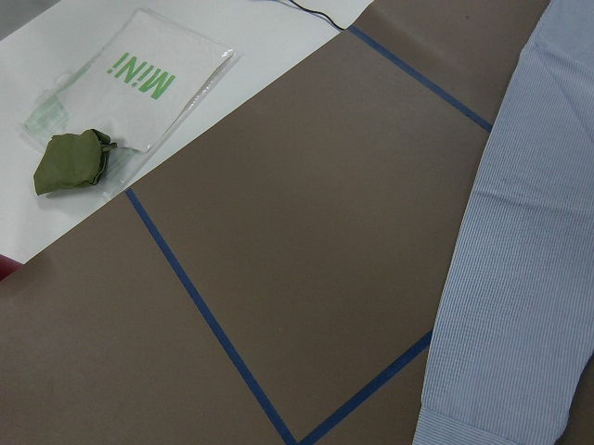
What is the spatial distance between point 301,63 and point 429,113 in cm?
20.3

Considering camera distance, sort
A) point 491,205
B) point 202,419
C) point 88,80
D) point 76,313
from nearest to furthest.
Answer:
point 202,419
point 491,205
point 76,313
point 88,80

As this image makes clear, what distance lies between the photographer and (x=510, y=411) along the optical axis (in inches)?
15.44

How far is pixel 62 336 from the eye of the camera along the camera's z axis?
0.521m

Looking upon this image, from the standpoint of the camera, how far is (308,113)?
0.588 meters

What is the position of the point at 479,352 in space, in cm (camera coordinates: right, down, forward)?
(17.7, 12.5, 42.0)

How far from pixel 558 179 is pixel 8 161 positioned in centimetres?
89.8

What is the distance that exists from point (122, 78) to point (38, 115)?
0.182 meters

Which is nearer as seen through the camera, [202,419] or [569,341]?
[569,341]

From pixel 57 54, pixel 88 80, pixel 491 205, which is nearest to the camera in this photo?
pixel 491 205

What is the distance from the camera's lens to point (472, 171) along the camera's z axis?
50.4 centimetres

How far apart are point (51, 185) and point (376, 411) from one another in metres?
0.628

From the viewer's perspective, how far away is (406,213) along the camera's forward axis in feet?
1.637

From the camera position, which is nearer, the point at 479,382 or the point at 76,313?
the point at 479,382

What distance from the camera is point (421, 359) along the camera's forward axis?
43.2 cm

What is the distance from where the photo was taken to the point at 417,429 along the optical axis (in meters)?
0.400

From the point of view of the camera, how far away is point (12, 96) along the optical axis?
0.891 meters

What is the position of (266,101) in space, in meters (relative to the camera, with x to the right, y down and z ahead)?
(-0.043, -0.175, 0.611)

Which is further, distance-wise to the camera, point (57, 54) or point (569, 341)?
point (57, 54)

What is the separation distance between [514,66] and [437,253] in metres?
0.279

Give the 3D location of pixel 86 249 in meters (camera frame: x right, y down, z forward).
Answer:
(-0.277, 0.033, 0.567)

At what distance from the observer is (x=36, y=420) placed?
483 mm
